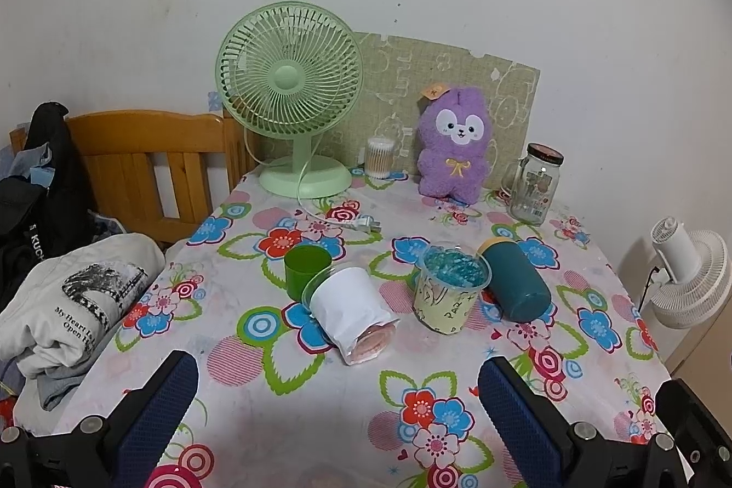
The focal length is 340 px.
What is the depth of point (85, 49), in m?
0.577
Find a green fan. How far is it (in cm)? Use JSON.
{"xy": [292, 94], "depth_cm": 43.5}
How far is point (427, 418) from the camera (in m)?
0.268
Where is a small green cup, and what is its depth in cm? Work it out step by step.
Location: (307, 267)
Opposite edges: (285, 287), (319, 245)
Apparent span = √((319 - 285)² + (287 - 245)²) = 54 px
True span ≈ 6.2 cm
Distance from the camera = focal length · true span / apparent span = 340 · 6.2 / 54 = 39.0 cm
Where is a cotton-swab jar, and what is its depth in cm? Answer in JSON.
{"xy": [381, 157], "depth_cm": 64.5}
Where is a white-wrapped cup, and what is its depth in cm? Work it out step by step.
Location: (352, 313)
Opposite edges: (324, 333), (380, 294)
Apparent span = √((380 - 324)² + (333 - 294)²) = 68 px
True span ≈ 6.2 cm
Distance from the camera = focal length · true span / apparent span = 340 · 6.2 / 68 = 31.0 cm
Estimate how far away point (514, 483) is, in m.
0.209
